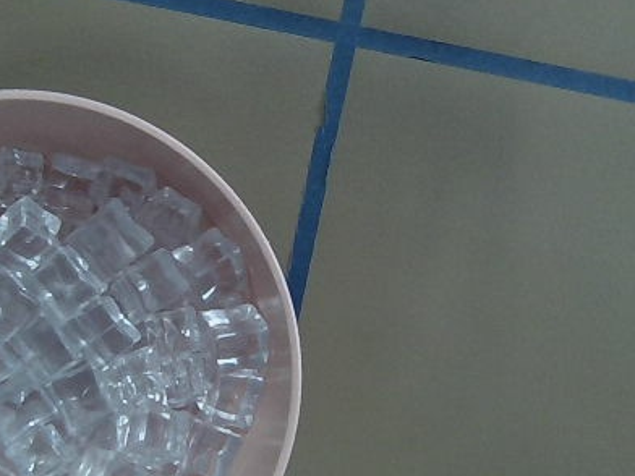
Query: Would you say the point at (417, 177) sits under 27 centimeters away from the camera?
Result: Nope
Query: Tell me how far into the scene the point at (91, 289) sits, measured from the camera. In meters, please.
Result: Approx. 0.29 meters
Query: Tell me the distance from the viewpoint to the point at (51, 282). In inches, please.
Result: Approx. 12 inches
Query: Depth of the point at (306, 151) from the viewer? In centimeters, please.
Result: Approx. 36 centimeters
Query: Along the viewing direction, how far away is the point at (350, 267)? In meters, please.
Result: Approx. 0.36 meters
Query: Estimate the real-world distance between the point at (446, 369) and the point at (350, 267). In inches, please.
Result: Approx. 3 inches
